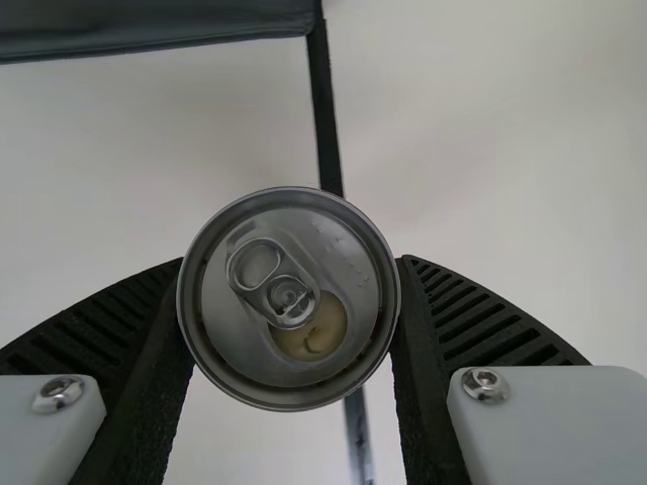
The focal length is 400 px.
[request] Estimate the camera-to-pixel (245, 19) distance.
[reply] Approx. 32.0 cm.
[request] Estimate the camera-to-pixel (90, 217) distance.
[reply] Approx. 32.7 cm.
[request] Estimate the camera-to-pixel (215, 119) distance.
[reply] Approx. 33.2 cm.
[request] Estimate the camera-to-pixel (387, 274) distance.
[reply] Approx. 10.0 cm.
